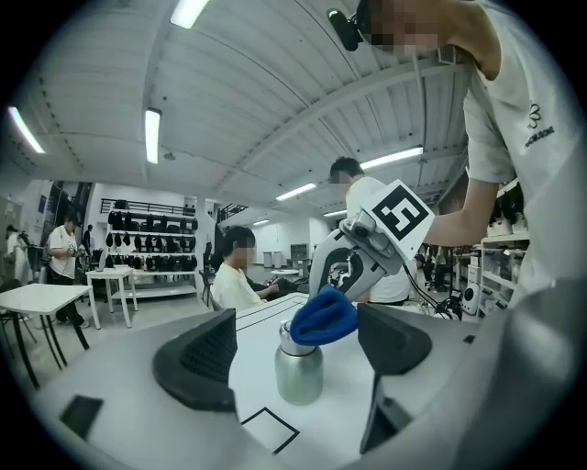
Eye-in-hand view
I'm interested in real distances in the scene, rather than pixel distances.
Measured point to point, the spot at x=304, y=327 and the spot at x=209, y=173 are 12.0 ft apart.
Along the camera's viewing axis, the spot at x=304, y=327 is 0.4 ft out.
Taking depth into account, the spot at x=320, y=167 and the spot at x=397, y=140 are 5.3 ft apart.
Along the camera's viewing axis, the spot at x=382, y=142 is 6.3 ft out.
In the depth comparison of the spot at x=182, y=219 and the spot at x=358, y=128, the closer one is the spot at x=358, y=128.
